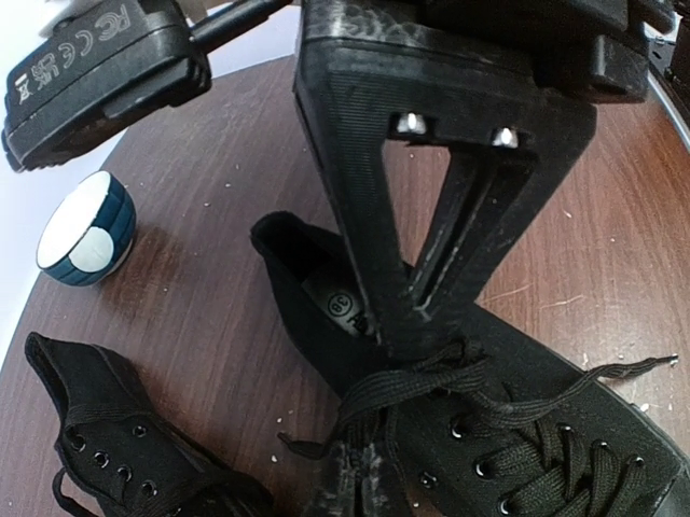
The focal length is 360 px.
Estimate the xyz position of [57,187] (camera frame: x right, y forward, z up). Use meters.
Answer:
(-0.446, 0.411, 0.123)

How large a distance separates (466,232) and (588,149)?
0.661 ft

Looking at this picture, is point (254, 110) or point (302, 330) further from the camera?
point (254, 110)

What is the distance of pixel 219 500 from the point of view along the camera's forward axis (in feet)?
0.436

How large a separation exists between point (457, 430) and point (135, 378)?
0.217 metres

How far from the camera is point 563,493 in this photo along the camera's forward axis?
3.53 inches

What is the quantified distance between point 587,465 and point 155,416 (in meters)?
0.207

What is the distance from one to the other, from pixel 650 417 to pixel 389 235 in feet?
0.535

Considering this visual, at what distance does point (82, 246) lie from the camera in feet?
0.779

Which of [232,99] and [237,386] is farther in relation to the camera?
[232,99]

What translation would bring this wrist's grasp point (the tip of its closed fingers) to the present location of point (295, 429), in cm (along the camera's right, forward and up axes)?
(-3.2, 8.4, -3.1)

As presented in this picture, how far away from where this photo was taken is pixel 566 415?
101mm

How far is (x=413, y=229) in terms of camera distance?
22.0 cm

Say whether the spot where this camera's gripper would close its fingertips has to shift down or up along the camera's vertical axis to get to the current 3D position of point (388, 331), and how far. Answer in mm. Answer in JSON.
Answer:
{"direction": "up", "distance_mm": 37}

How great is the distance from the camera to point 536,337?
0.165 metres

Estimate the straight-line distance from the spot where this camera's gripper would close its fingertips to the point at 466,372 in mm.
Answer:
40

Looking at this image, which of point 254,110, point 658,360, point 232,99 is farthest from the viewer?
point 232,99

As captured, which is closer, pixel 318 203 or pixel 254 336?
pixel 254 336

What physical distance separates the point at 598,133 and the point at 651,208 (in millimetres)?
77

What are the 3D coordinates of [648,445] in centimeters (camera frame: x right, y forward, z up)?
(10.3, 8.7, -6.1)

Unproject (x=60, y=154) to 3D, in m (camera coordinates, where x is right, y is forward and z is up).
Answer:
(-0.075, 0.068, 0.029)

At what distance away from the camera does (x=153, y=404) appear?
8.25 inches

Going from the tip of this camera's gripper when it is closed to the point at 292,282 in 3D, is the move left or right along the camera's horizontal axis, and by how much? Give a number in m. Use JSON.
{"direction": "left", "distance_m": 0.026}

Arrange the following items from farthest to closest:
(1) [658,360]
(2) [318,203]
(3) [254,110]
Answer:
1. (3) [254,110]
2. (2) [318,203]
3. (1) [658,360]

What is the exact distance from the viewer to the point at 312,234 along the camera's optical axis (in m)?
0.159

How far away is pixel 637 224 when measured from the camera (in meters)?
0.175
